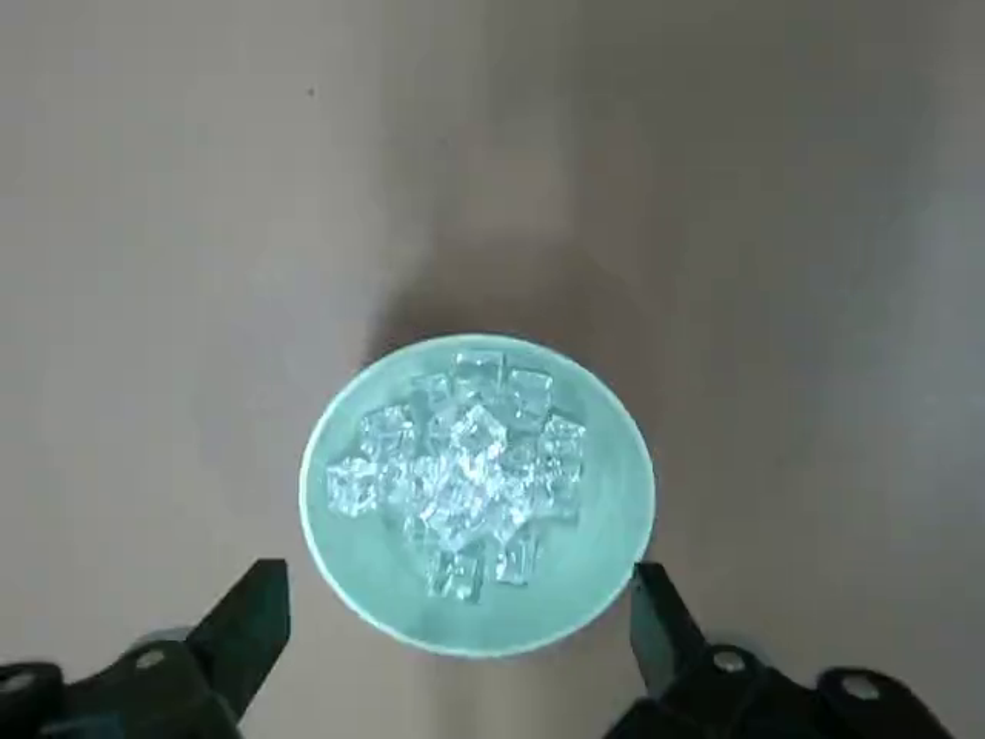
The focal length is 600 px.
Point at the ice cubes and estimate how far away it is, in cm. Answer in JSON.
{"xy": [470, 476], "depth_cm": 25.9}
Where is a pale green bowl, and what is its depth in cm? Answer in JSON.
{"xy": [473, 622], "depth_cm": 26.3}
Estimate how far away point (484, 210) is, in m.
0.25
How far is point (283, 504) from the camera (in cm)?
28.3
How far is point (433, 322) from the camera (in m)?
0.26
